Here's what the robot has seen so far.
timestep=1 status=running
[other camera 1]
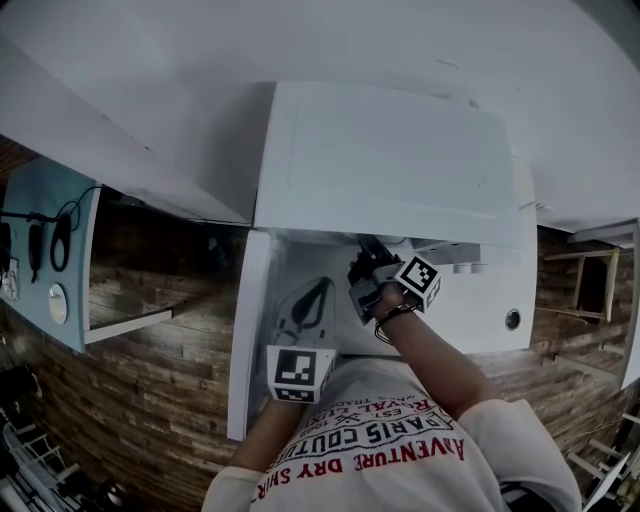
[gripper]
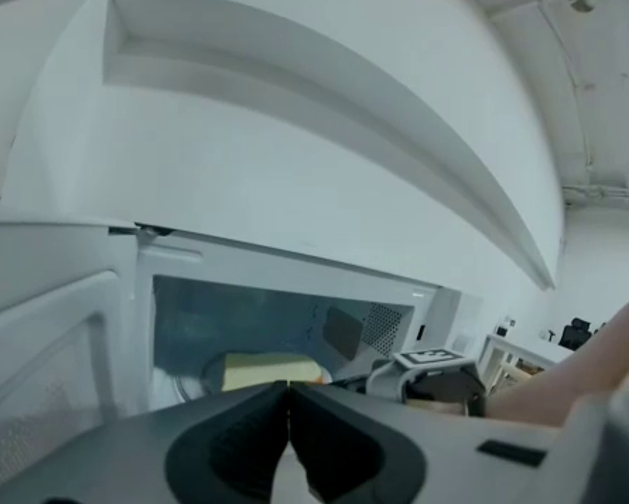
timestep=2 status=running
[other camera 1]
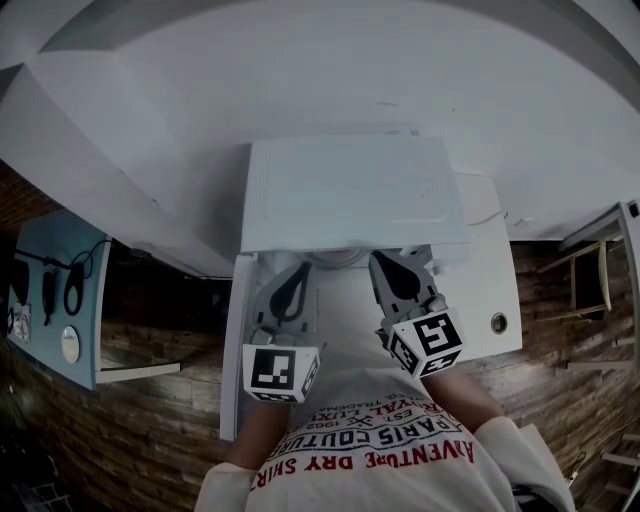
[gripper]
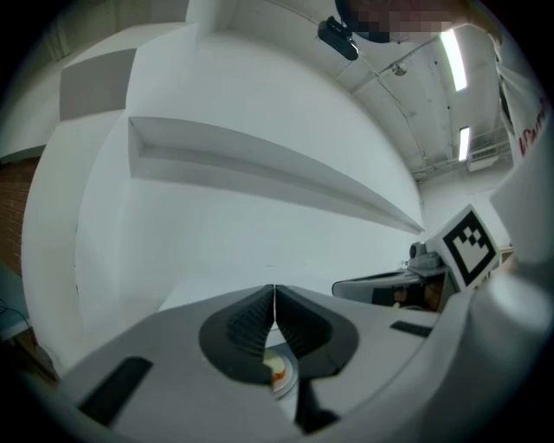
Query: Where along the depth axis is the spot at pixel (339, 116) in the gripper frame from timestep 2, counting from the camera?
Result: 69.6 centimetres
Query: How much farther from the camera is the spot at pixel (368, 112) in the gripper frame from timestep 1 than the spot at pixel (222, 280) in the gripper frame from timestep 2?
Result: 18.0 centimetres
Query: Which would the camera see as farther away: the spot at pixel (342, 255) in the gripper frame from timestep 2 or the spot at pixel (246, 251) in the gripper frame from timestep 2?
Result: the spot at pixel (342, 255) in the gripper frame from timestep 2
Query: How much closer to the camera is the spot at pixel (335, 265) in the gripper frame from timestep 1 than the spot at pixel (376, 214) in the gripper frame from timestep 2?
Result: 86.5 centimetres
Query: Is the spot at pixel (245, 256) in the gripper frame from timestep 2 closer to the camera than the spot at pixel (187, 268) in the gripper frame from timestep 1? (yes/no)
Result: no
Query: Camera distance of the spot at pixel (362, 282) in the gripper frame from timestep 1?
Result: 20.3 centimetres
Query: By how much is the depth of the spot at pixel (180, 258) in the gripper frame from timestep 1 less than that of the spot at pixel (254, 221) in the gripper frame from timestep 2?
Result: 38.9 centimetres
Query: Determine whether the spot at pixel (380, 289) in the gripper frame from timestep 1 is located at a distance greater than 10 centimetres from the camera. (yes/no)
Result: yes
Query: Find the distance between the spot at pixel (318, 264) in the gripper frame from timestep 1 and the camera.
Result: 17.7 centimetres
